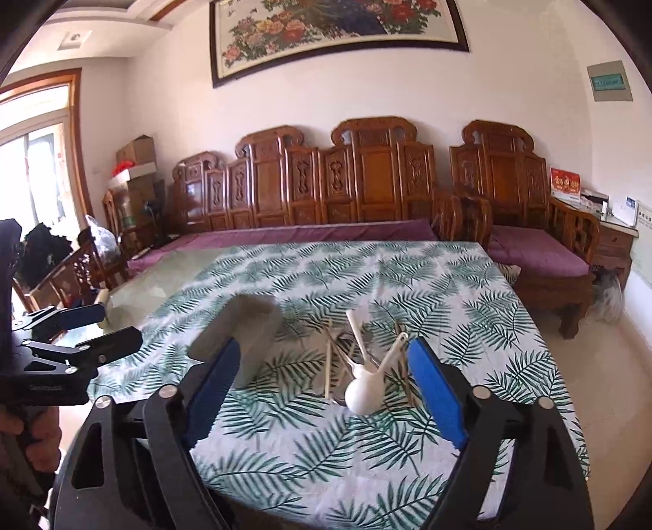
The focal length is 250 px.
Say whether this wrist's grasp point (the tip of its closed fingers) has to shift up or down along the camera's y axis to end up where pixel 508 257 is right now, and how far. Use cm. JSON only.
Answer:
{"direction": "up", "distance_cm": 10.6}

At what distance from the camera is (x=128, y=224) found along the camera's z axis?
160.0 centimetres

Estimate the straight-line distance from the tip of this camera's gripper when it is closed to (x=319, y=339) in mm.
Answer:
339

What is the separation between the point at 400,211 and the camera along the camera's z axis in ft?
4.544

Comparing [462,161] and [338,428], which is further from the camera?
[462,161]

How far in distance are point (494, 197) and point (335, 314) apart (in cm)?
130.1

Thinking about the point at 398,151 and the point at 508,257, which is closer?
the point at 508,257

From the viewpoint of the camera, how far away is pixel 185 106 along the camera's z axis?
1.487 metres

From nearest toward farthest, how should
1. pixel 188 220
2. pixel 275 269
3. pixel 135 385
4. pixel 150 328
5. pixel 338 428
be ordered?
pixel 338 428 → pixel 135 385 → pixel 150 328 → pixel 275 269 → pixel 188 220

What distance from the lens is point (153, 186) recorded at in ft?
5.899

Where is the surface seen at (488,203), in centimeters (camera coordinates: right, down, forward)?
(62.2, -27.4, 77.9)

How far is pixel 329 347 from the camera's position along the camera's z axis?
1.399 feet

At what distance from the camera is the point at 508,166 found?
1099 millimetres

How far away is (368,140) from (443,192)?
23.28 inches

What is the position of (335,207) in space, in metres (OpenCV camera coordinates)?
(0.066, -0.411, 1.484)

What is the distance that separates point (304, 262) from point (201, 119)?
167.7cm

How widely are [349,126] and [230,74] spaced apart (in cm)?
100.7

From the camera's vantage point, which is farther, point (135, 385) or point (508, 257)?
point (508, 257)

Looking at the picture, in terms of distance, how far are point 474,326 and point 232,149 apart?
183.2cm

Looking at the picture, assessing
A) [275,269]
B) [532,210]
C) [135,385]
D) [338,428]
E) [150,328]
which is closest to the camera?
[338,428]

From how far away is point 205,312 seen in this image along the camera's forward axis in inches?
22.76

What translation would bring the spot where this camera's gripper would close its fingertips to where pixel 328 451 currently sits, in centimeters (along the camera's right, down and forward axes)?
(0.3, 18.5, 13.1)

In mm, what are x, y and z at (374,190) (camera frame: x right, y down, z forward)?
(291, -496, 1396)

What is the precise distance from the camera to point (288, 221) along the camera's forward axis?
1595mm

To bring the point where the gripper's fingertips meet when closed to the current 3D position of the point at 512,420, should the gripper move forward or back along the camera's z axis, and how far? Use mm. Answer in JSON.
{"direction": "back", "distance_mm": 71}

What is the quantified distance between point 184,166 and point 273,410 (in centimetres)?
206.8

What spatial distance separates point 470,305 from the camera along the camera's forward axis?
477 mm
